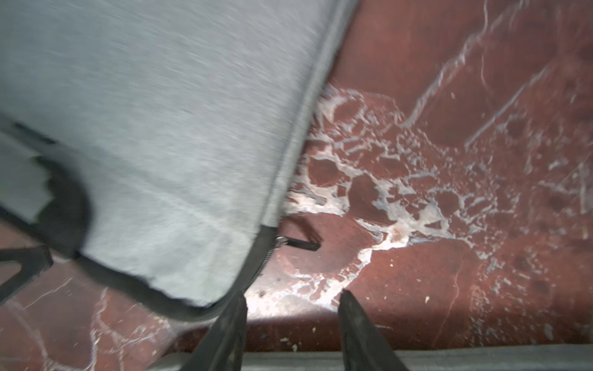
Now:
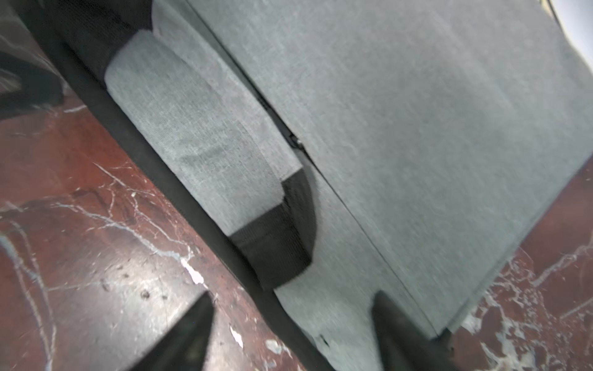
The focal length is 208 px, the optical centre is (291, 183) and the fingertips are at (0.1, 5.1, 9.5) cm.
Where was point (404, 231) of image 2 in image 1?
[163, 157]
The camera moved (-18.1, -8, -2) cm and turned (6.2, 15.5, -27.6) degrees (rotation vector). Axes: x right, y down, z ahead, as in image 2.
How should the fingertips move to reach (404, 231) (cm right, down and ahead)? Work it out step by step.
Match in image 1: (163, 157)
Lens distortion: small
Corrected for the turn = (163, 157) rotated by (-6.2, -15.5, 27.6) degrees = (105, 93)
Parallax in x = 105 - 404 = -299 px
Pixels from centre = 105 - 291 = -186 px
Depth = (focal length * move right - pixels from centre * move ahead) / parallax = (208 * (-18.1) - (-186) * (-2)) / (-299) = (-3764.8 - 372) / (-299) = -4136.8 / (-299) = 13.8 cm
Right of the camera ≈ 7.5 cm
Down from the camera ≈ 3.0 cm
From the fingertips = (right, down, depth) - fingertips = (7.5, 3.0, 13.8) - (0.1, 5.1, 9.5) = (7.4, -2.1, 4.3) cm
Is that point where the fingertips would close? no
